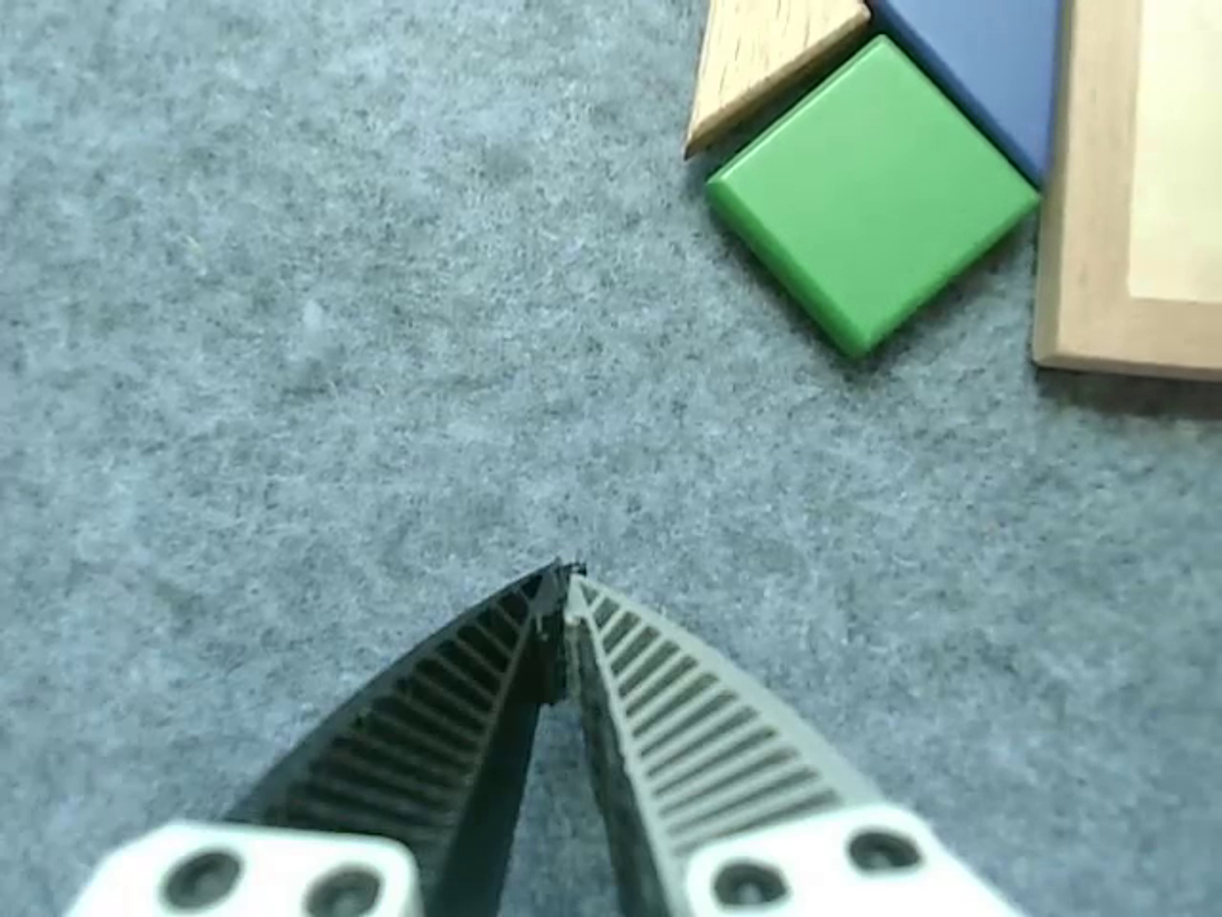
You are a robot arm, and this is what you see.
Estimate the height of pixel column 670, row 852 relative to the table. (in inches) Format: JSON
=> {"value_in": 2.2}
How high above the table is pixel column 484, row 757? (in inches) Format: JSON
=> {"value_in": 1.7}
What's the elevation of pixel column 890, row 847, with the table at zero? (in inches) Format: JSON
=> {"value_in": 2.3}
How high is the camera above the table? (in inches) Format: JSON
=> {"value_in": 5.3}
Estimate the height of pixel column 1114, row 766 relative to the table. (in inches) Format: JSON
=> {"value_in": 0.0}
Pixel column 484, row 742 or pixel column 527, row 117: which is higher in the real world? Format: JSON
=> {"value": "pixel column 484, row 742"}
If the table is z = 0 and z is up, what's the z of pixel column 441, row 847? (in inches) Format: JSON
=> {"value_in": 2.2}
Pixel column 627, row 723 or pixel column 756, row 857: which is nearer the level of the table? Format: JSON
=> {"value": "pixel column 627, row 723"}
